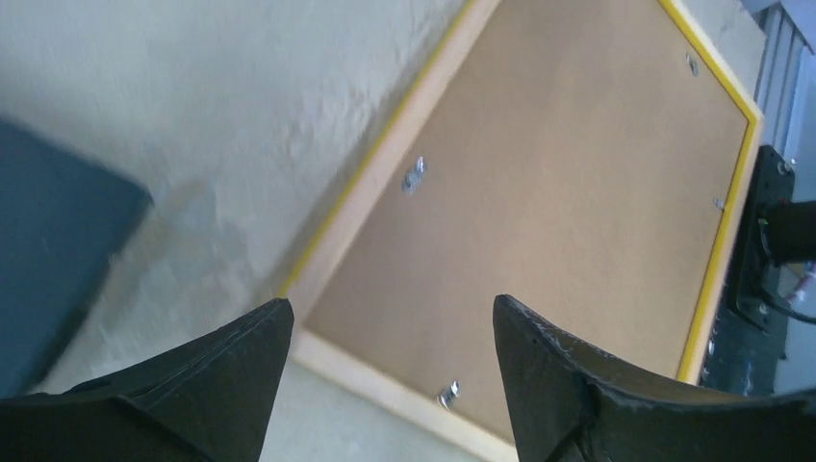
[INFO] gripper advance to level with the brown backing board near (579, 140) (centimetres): 19
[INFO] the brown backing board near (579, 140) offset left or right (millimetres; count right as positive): +139
